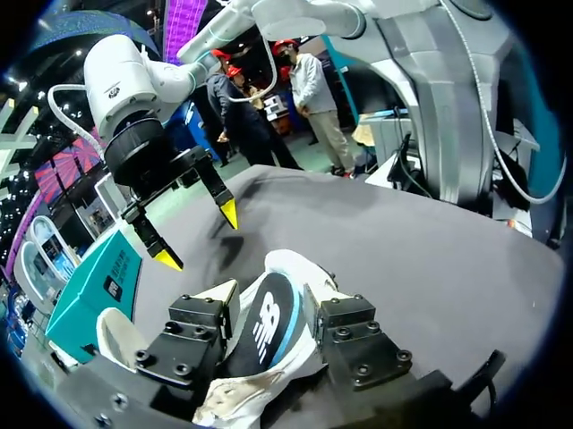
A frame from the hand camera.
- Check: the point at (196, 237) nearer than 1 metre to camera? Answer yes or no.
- yes
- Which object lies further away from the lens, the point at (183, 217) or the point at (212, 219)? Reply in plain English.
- It would be the point at (183, 217).
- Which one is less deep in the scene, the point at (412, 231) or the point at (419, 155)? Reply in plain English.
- The closer one is the point at (412, 231).
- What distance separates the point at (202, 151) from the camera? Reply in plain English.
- 0.196 metres or so.
